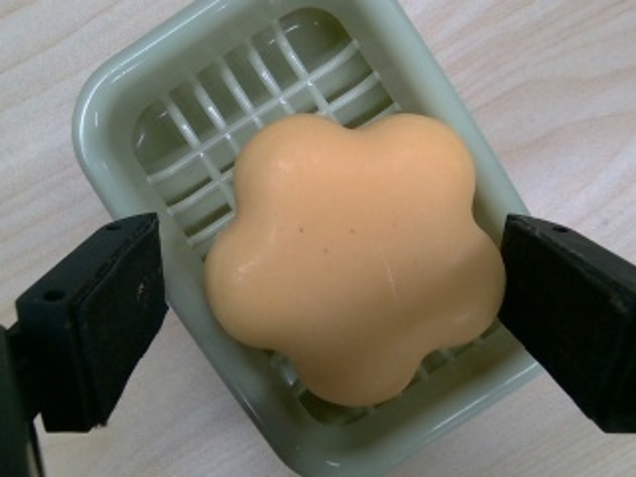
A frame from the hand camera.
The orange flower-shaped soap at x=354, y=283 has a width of 6 centimetres.
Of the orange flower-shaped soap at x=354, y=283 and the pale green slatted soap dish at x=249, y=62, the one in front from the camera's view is the orange flower-shaped soap.
